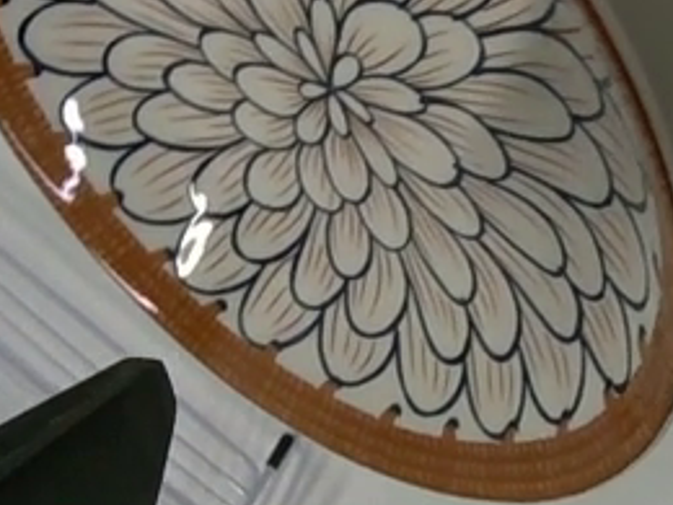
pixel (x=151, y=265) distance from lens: 11.7 in
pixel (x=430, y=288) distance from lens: 9.7 in
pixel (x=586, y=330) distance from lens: 8.2 in
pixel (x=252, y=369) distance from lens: 11.4 in
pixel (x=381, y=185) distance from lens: 9.8 in
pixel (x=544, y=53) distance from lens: 7.6 in
